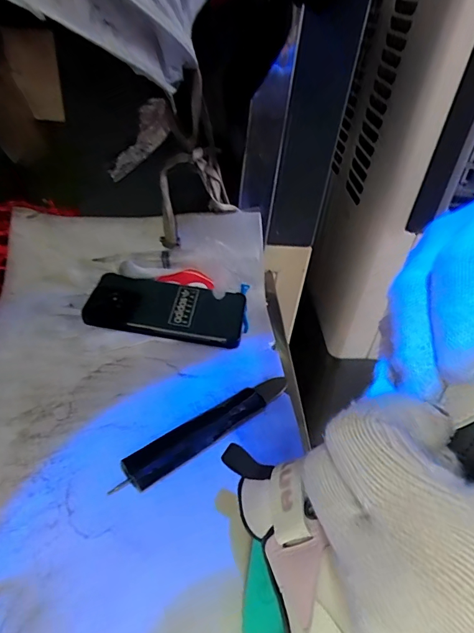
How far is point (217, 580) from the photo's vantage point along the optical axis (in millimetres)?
272

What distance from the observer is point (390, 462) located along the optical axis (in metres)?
0.144

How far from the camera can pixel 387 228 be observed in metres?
0.655

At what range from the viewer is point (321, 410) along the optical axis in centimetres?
83.6

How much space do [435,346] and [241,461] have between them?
135mm

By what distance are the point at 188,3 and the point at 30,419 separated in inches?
12.93

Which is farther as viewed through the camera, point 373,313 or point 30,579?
point 373,313

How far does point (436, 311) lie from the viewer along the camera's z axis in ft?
0.615

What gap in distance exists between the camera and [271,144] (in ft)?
1.491

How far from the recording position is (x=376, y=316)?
2.455 feet

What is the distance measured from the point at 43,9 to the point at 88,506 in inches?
11.97

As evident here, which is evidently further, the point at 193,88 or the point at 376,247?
the point at 376,247

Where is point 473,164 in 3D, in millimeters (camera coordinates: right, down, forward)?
(324, -209, 597)

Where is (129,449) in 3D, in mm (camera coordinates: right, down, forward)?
(-87, 107, 345)

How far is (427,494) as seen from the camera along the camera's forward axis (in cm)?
13.5

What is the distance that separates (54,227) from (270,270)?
28.0 cm

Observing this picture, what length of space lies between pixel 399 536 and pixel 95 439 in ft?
0.896

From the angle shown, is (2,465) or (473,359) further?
(2,465)

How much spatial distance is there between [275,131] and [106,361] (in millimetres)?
289

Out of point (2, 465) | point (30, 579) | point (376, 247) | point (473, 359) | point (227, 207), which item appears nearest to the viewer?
point (473, 359)

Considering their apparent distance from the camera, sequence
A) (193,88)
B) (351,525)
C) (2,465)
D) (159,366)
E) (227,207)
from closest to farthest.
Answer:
(351,525), (2,465), (193,88), (159,366), (227,207)

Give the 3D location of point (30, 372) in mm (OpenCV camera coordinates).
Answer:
(-190, 51, 391)

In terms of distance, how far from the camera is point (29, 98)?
433mm
